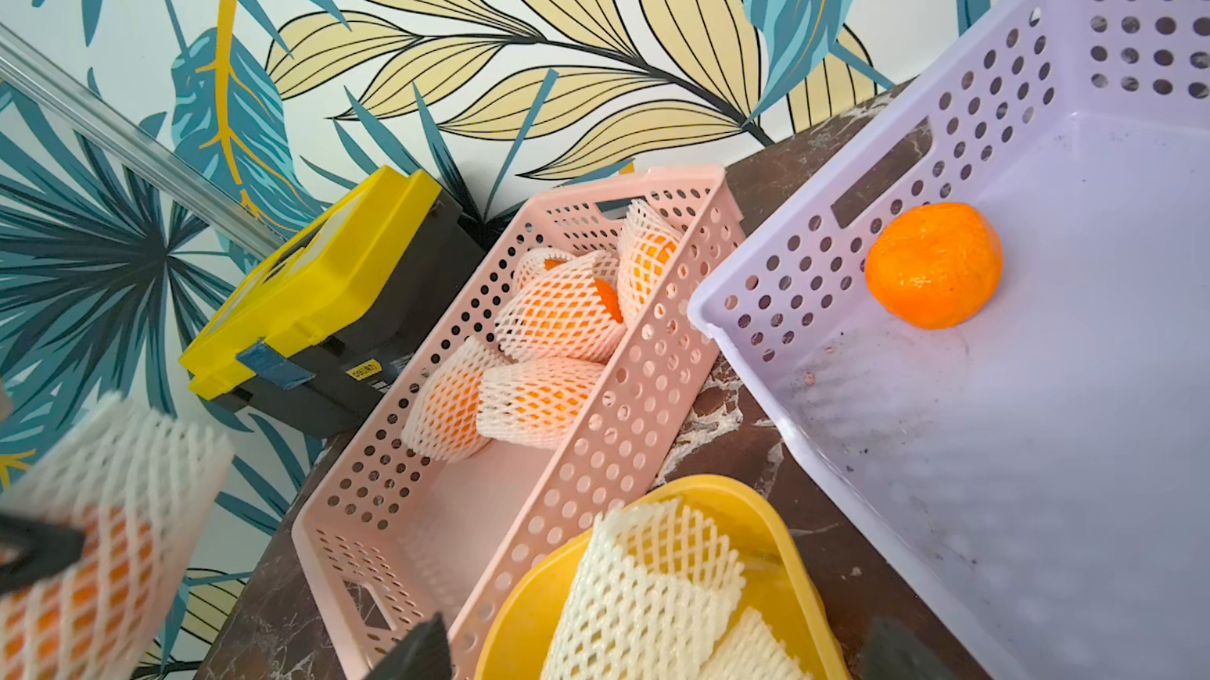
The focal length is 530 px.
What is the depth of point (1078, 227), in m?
0.269
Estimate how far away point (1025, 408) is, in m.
0.236
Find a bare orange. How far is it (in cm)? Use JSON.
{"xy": [938, 254], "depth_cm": 25.6}
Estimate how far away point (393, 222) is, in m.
0.489
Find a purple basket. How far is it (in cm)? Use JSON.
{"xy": [1125, 469], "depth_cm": 20.4}
